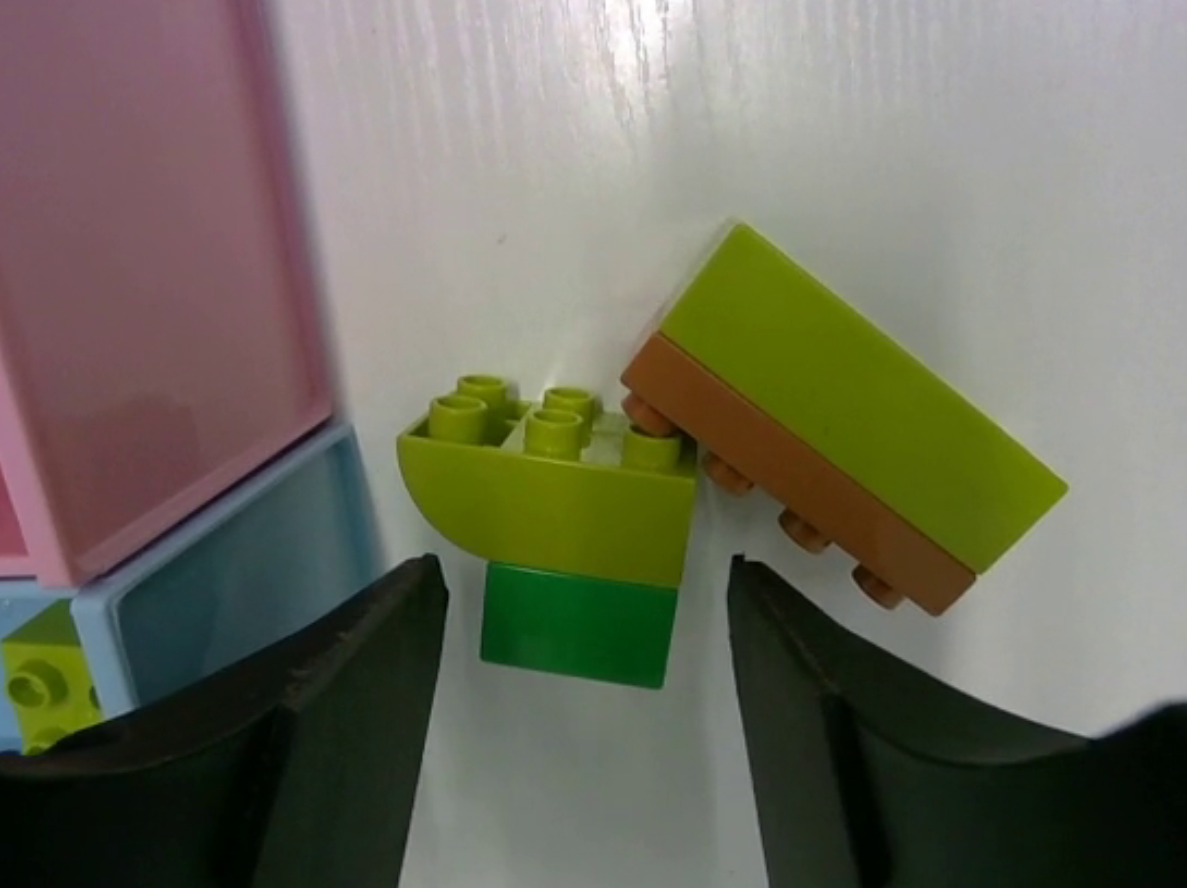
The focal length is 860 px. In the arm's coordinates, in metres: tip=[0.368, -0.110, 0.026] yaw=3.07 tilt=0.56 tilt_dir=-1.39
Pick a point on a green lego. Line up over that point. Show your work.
Green lego: at (576, 623)
Where the gripper would land: (583, 584)
Offset right in the image ~ 0.000 m
Offset up in the image ~ -0.002 m
Image right, in the arm's axes = (cos(yaw), sin(yaw)) = (cos(3.07), sin(3.07)) = (-0.997, 0.072)
Image up, in the arm's axes = (-sin(yaw), cos(yaw)) = (-0.072, -0.997)
Move = offset right * image right + offset up * image up = 0.000 * (-0.997, 0.072) + (-0.002) * (-0.072, -0.997) = (0.000, 0.002) m
Goal = tip + move = (0.368, -0.110) + (0.000, 0.002) = (0.368, -0.108) m
Length of the move = sqrt(0.000**2 + 0.002**2) = 0.002 m
Lined up already (within 0.02 m)? 0.002 < 0.02, so yes
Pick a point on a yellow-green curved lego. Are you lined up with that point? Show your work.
Yellow-green curved lego: at (552, 501)
Where the gripper would land: (583, 584)
Offset right in the image ~ -0.002 m
Offset up in the image ~ 0.019 m
Image right, in the arm's axes = (cos(yaw), sin(yaw)) = (cos(3.07), sin(3.07)) = (-0.997, 0.072)
Image up, in the arm's axes = (-sin(yaw), cos(yaw)) = (-0.072, -0.997)
Move = offset right * image right + offset up * image up = -0.002 * (-0.997, 0.072) + 0.019 * (-0.072, -0.997) = (0.001, -0.019) m
Goal = tip + move = (0.368, -0.110) + (0.001, -0.019) = (0.369, -0.129) m
Length of the move = sqrt(0.001**2 + (-0.019)**2) = 0.019 m
Lined up (within 0.02 m)? 0.019 < 0.02, so yes
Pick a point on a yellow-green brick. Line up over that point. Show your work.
Yellow-green brick: at (40, 680)
Where the gripper would land: (583, 584)
Offset right in the image ~ -0.086 m
Offset up in the image ~ -0.009 m
Image right, in the arm's axes = (cos(yaw), sin(yaw)) = (cos(3.07), sin(3.07)) = (-0.997, 0.072)
Image up, in the arm's axes = (-sin(yaw), cos(yaw)) = (-0.072, -0.997)
Move = offset right * image right + offset up * image up = -0.086 * (-0.997, 0.072) + (-0.009) * (-0.072, -0.997) = (0.086, 0.003) m
Goal = tip + move = (0.368, -0.110) + (0.086, 0.003) = (0.454, -0.107) m
Length of the move = sqrt(0.086**2 + 0.003**2) = 0.086 m
Lined up already (within 0.02 m)? 0.086 >= 0.02, so no
